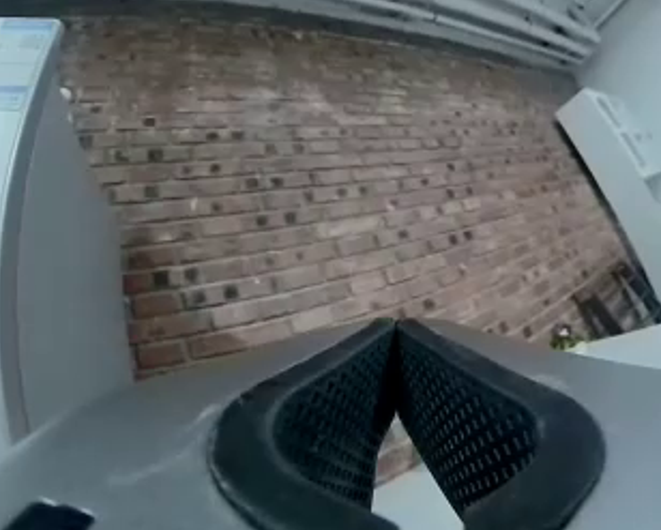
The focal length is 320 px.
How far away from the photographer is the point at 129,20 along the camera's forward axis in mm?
914

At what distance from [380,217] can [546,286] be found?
763 millimetres

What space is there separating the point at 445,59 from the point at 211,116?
1311 millimetres

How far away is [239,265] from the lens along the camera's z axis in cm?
86.0

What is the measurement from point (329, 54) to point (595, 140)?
1.583m

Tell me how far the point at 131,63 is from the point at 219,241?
2.284 ft

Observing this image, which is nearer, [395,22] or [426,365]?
[426,365]

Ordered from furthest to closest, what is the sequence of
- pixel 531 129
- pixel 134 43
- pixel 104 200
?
pixel 531 129 → pixel 134 43 → pixel 104 200

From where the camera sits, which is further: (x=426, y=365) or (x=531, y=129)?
(x=531, y=129)

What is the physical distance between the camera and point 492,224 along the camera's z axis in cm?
117.7

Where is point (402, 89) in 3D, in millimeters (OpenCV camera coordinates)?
(306, -765, 1250)

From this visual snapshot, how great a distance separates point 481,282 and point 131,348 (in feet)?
3.407

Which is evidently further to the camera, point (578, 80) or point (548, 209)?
point (578, 80)

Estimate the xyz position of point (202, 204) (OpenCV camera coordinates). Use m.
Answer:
(-0.349, -0.149, 0.866)

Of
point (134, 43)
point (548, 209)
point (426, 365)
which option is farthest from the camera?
point (548, 209)

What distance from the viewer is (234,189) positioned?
2.965ft

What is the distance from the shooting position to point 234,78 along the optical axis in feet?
3.260

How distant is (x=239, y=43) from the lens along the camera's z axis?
40.90 inches

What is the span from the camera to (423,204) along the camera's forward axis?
1097 mm

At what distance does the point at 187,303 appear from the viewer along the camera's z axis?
79.8 centimetres

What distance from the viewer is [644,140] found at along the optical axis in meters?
1.459

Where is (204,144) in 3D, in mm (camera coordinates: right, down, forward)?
(-383, -336, 904)

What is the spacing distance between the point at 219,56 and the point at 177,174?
0.508 metres
